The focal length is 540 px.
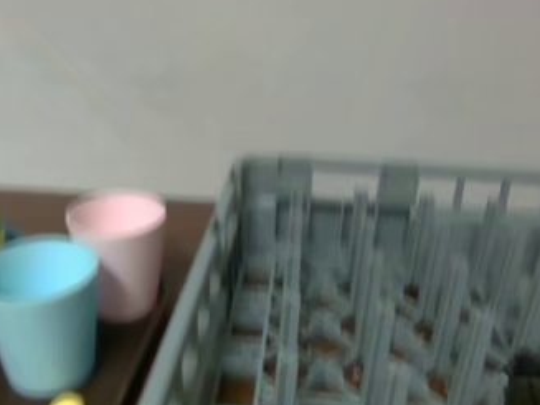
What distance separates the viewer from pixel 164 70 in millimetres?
582

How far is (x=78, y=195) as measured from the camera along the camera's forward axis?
0.63m

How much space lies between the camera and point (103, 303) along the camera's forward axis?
1.309 ft

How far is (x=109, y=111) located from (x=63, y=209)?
0.12 meters

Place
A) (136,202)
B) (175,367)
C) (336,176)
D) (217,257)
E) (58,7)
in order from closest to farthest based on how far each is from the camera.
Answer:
(175,367) → (217,257) → (136,202) → (336,176) → (58,7)

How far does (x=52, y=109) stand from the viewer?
0.60 metres

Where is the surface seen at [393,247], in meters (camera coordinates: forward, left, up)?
(0.521, -0.117, -0.043)

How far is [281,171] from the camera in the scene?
1.638 feet

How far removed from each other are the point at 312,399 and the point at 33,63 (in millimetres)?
473

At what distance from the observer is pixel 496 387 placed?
344mm

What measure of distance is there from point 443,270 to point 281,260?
142mm

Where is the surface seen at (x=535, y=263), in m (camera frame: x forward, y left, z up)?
(0.469, -0.224, -0.052)

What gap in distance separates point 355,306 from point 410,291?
67mm

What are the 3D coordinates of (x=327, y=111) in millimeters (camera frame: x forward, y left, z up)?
(595, -62, 99)

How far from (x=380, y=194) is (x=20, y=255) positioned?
0.31m

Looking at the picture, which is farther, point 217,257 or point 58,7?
point 58,7

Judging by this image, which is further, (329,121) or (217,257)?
(329,121)

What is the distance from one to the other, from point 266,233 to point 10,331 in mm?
266

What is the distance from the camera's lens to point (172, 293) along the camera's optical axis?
459 mm

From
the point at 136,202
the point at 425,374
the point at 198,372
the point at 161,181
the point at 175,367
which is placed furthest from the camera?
the point at 161,181

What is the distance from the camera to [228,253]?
401 mm

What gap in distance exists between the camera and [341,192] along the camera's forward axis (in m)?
0.52

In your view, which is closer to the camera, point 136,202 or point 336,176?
point 136,202
